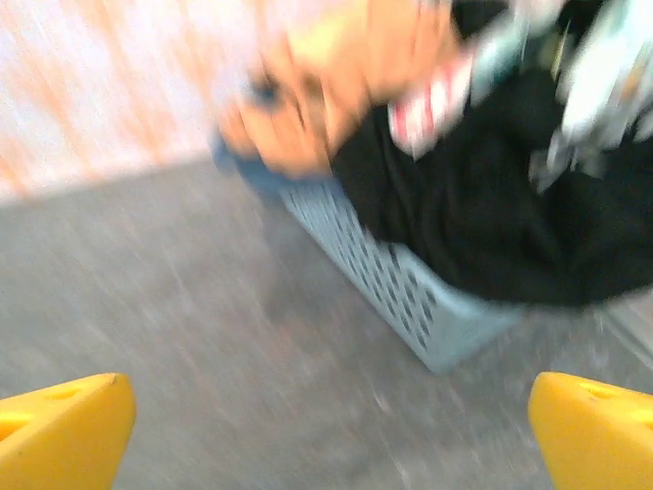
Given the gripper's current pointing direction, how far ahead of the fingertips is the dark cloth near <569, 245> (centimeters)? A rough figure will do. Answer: 10 centimeters.
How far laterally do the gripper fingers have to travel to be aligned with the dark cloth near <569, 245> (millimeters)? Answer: Right 110 millimeters.
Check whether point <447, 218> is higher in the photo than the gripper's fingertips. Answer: Yes.
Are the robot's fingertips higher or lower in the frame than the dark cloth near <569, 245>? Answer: Lower.
